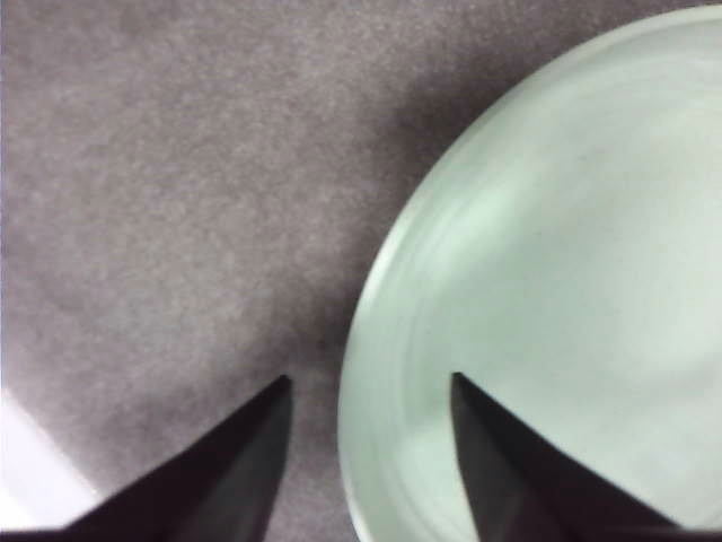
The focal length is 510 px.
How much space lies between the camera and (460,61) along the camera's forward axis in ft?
0.438

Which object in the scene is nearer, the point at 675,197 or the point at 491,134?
the point at 491,134

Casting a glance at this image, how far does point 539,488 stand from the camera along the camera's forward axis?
7.7 cm

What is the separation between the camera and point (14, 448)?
0.440 feet

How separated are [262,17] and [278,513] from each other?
13.8 centimetres

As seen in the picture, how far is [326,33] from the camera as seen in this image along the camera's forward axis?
126 millimetres

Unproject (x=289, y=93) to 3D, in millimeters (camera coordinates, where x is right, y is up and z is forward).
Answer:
(-20, 44, 128)

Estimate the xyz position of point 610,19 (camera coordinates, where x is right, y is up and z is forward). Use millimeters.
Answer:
(65, 68, 139)

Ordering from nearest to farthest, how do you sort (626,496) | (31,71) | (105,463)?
(626,496)
(31,71)
(105,463)

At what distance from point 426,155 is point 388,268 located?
3.8 cm

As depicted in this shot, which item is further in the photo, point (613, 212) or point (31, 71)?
point (613, 212)

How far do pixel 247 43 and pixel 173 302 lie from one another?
6.8cm

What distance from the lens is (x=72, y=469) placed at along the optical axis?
139 mm

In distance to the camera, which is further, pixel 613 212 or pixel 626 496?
pixel 613 212

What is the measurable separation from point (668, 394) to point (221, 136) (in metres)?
0.157

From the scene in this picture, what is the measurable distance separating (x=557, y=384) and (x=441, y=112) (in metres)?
0.090

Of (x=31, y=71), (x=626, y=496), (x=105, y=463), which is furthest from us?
(x=105, y=463)

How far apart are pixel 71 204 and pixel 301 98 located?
6.2 cm

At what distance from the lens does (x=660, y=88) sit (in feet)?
0.444

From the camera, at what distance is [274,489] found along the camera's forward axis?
0.351ft

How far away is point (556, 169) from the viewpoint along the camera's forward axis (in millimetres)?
140

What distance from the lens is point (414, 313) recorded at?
0.458 ft

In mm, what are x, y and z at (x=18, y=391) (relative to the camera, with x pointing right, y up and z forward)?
(-91, -31, 132)
